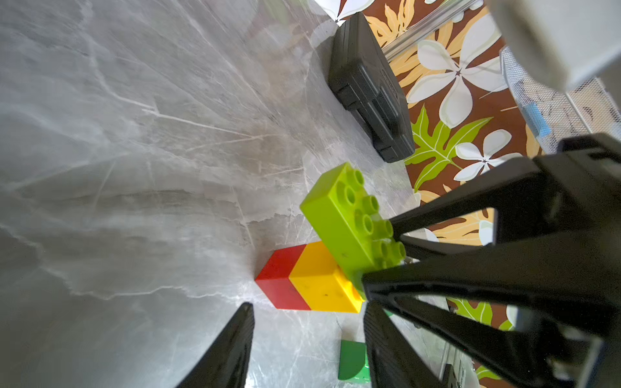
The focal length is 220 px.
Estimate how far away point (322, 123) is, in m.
0.319
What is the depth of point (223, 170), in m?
0.175
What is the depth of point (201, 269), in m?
0.143
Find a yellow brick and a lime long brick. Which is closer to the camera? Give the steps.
Yellow brick: at (328, 293), depth ≈ 13.5 cm
Lime long brick: at (339, 209), depth ≈ 9.7 cm
Comparison: 9.7 < 13.5
Closer: lime long brick
